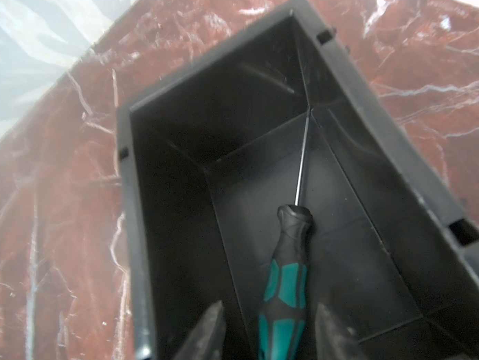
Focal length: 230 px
Q: Which way is the black bin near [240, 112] from the hand, and how far along each of the hand's axes (inches)? Reply in plain English.
A: Looks like 0.7 inches to the left, 2.2 inches up and 3.8 inches forward.
Q: Tell me how far into the scene the screwdriver sits, measured from the camera. Measure in inches. Reply in plain English.
A: 4.8 inches or so.
